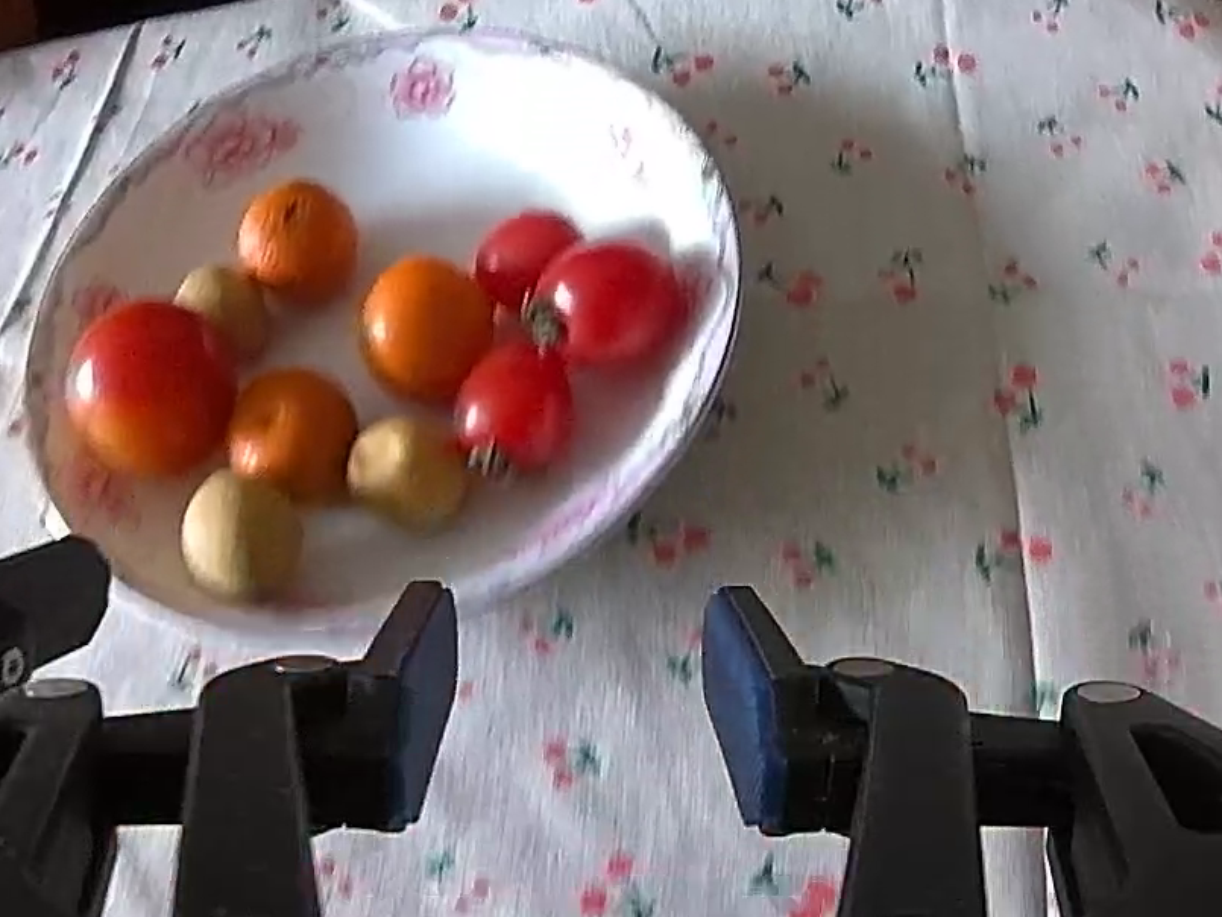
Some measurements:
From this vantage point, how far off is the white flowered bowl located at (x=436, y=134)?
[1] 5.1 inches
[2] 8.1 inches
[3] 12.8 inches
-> 3
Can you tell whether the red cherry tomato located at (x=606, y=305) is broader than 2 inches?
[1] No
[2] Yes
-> 1
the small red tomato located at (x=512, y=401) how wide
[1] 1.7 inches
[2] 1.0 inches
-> 2
